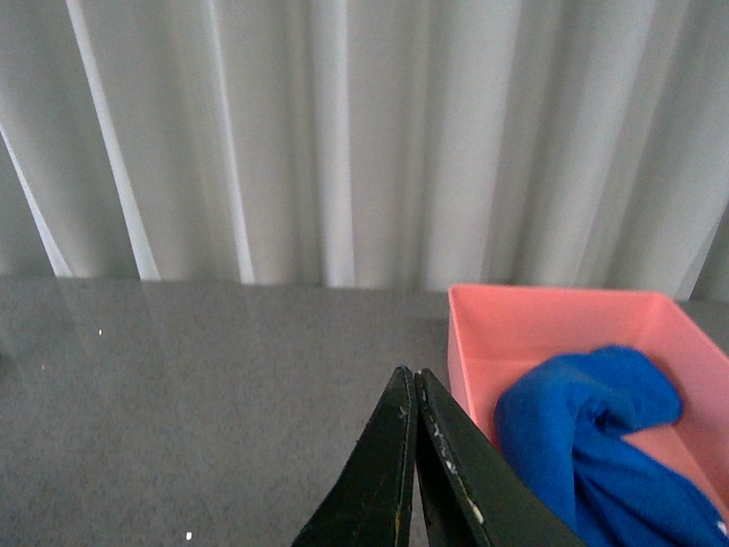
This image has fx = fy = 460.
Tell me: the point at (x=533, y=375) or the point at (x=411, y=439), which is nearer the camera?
point at (x=411, y=439)

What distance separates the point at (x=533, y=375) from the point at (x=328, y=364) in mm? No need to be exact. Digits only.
239

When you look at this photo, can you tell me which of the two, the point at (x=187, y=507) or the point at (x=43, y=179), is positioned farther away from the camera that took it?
point at (x=43, y=179)

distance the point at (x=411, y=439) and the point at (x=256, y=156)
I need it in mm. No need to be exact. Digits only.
598

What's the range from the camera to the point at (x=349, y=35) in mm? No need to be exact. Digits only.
525

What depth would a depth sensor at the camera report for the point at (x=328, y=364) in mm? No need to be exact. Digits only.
554

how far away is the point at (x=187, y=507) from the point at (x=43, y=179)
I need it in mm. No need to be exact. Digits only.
540

